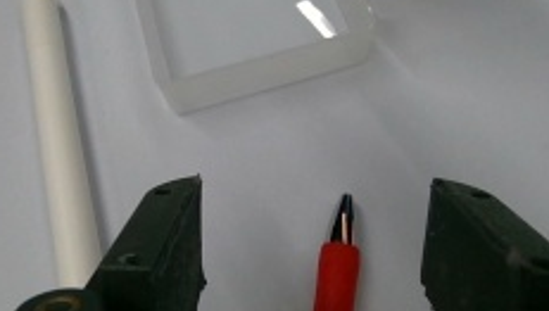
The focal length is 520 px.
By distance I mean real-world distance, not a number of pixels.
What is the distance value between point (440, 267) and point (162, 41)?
133mm

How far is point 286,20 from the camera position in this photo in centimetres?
19.0

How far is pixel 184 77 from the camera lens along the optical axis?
0.16 m

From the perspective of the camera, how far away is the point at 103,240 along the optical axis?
0.16 meters

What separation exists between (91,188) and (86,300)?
4.18 inches

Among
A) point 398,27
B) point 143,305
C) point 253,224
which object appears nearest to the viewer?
point 143,305

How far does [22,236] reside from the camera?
0.529 feet

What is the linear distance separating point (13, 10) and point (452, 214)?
184 mm

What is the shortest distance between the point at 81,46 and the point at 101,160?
4.8 centimetres

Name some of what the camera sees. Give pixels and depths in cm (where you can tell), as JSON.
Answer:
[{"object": "red pen", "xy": [331, 302], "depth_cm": 14.0}, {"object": "open clear case", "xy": [243, 5]}]

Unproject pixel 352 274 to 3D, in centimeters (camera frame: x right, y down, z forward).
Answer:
(2.2, 3.3, 14.4)

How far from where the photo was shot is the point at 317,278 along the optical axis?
15.0 cm

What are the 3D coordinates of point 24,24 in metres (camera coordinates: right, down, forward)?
(-0.089, -0.047, 0.184)

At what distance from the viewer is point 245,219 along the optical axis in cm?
15.9

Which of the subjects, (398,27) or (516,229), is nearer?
(516,229)

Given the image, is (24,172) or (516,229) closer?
(516,229)

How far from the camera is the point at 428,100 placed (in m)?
0.17

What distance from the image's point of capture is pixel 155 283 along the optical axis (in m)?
0.07
